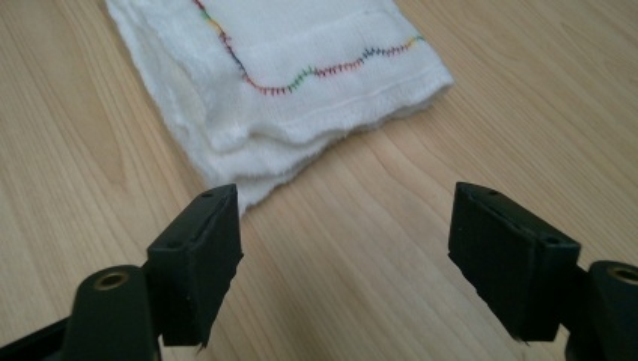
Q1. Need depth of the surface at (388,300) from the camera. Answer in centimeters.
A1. 13.8 cm

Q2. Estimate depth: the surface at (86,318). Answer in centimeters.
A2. 5.2 cm

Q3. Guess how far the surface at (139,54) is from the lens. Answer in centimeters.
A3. 15.9 cm

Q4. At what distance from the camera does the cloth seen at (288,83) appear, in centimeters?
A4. 14.4 cm

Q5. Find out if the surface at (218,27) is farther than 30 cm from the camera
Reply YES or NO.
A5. NO

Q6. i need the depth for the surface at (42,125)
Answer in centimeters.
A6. 14.7 cm

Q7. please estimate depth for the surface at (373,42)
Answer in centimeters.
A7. 15.9 cm

